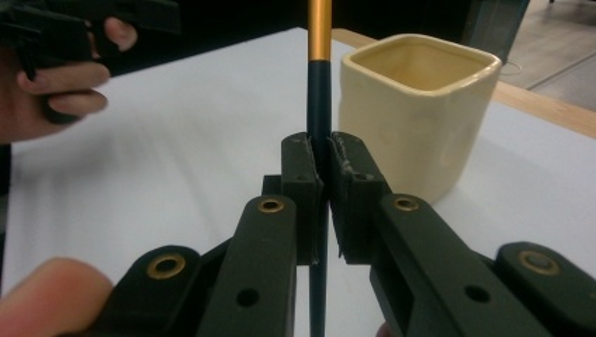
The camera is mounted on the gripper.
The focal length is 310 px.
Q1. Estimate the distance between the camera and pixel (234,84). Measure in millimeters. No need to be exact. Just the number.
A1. 446

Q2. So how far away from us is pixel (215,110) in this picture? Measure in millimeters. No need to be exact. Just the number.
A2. 395

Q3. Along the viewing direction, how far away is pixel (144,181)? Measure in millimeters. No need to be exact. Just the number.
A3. 300

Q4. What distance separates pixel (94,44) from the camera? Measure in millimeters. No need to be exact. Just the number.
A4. 255

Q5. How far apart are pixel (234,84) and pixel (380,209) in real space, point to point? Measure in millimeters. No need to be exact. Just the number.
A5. 413

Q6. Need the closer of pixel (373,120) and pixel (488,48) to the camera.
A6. pixel (373,120)

